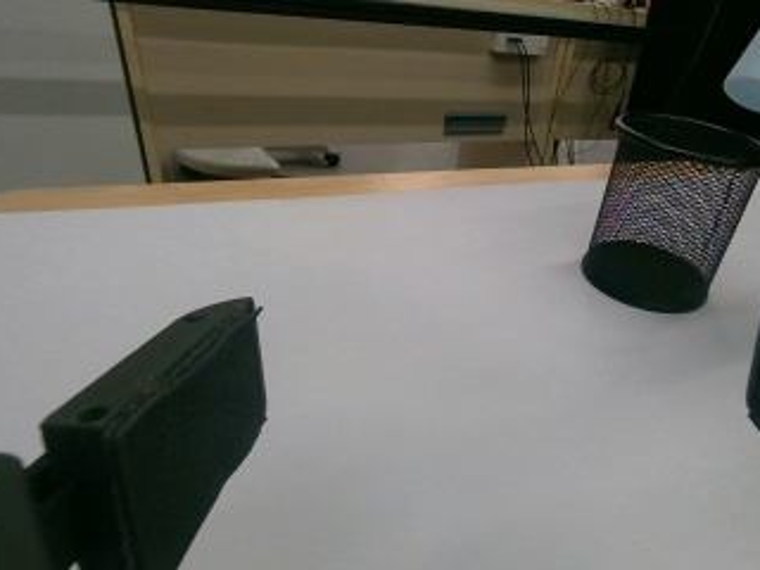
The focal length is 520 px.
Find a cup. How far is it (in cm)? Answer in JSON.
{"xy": [687, 165], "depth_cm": 26.5}
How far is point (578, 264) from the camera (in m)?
0.353
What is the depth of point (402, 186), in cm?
48.8
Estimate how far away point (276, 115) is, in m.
1.352
